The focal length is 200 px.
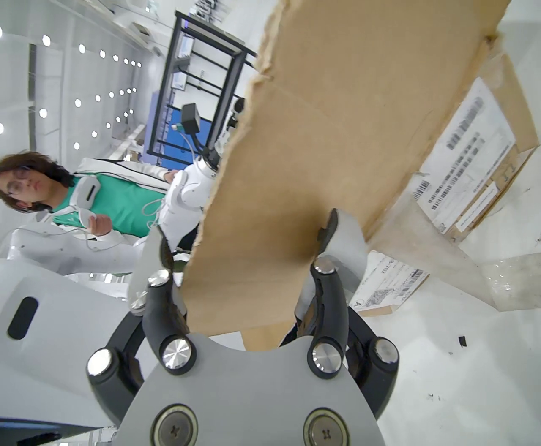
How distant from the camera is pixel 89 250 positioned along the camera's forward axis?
54.9 cm

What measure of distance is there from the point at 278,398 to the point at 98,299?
1.491ft

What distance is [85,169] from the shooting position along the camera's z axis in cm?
89.8

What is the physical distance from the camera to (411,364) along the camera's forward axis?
22.3 centimetres

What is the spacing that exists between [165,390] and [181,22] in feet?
4.580

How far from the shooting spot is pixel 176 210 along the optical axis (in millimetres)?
513

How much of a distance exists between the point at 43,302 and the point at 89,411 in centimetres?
17.5

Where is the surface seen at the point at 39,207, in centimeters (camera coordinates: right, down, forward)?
(-82.6, -5.2, 76.1)

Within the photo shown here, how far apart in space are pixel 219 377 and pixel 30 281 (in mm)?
429

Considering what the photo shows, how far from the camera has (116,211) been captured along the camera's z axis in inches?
34.12

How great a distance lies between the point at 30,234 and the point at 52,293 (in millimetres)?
199

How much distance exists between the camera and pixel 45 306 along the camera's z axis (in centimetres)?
30.3

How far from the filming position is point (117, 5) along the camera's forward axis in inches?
157.19

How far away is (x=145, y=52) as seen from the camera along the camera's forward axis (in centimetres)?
479.1

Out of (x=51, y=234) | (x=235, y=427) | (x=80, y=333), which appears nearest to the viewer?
(x=235, y=427)

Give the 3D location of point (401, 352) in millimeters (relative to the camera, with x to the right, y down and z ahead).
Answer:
(183, 163, 235)

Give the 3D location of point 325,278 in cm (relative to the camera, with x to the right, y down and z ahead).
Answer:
(2.8, 2.3, 8.0)

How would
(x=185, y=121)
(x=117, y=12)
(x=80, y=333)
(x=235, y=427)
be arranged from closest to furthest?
(x=235, y=427), (x=80, y=333), (x=185, y=121), (x=117, y=12)

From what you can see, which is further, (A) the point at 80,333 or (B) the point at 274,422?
(A) the point at 80,333

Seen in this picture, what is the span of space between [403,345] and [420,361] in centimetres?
2.4

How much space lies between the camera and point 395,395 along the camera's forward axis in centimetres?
23.0

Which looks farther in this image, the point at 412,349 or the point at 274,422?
the point at 412,349

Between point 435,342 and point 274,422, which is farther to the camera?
point 435,342
